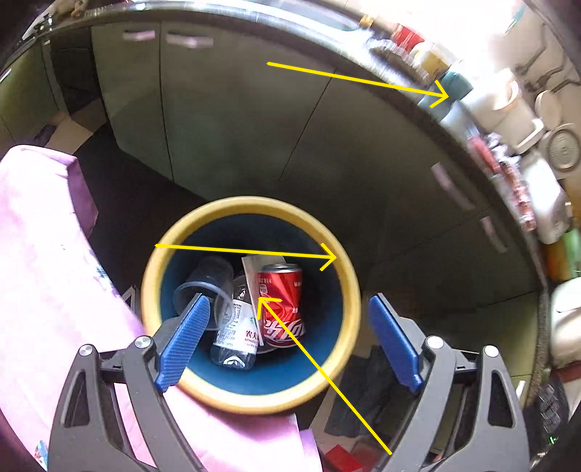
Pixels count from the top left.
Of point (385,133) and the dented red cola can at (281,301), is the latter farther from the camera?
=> No.
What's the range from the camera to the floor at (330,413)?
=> Approximately 75.8 cm.
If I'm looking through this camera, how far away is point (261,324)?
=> Roughly 28.5 cm from the viewpoint.
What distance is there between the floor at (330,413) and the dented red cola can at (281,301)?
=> Just about 87.0 cm.
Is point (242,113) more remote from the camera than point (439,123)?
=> Yes.
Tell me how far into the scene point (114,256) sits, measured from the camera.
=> It's about 67.8 cm away.
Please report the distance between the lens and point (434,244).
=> I'd say 50.3 cm.
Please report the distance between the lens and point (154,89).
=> It's about 42.9 cm away.
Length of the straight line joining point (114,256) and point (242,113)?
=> Around 71.6 cm, point to point.
